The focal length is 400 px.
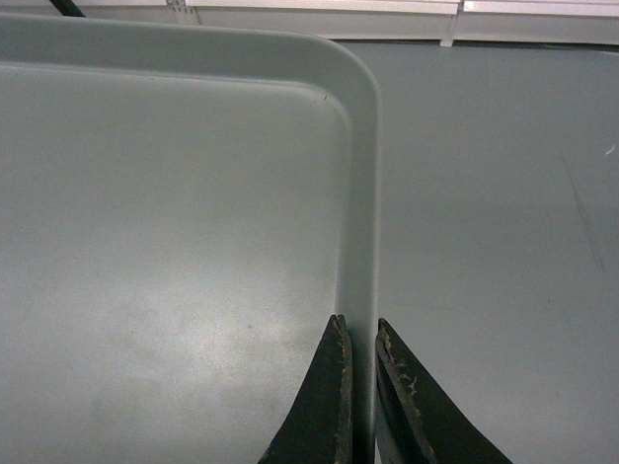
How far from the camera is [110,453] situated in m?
0.095

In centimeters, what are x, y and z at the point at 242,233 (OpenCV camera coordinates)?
(-2.0, 0.0, 11.9)

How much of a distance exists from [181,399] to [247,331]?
0.023 m

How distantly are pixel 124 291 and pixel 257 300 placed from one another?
0.119ft

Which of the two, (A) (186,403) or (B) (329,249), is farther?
(B) (329,249)

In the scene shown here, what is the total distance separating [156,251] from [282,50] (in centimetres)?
8.0

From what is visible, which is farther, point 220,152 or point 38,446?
point 220,152

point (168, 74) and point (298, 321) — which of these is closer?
point (298, 321)

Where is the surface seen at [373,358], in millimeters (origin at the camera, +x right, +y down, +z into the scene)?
(14, 27, 82)

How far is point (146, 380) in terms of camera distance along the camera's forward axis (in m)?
0.098

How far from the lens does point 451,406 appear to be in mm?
68

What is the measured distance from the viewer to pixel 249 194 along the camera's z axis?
126 mm

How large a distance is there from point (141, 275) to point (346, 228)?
6.2cm

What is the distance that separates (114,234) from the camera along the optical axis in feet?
0.386

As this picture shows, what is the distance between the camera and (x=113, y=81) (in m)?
0.146

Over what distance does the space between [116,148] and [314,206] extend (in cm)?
7.0

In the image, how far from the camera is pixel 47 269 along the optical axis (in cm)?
11.2

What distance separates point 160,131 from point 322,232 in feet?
0.222

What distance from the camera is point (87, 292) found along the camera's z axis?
0.356 ft

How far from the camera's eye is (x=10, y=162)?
13.4 centimetres

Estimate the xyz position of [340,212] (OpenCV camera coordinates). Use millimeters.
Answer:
(10, -6, 126)
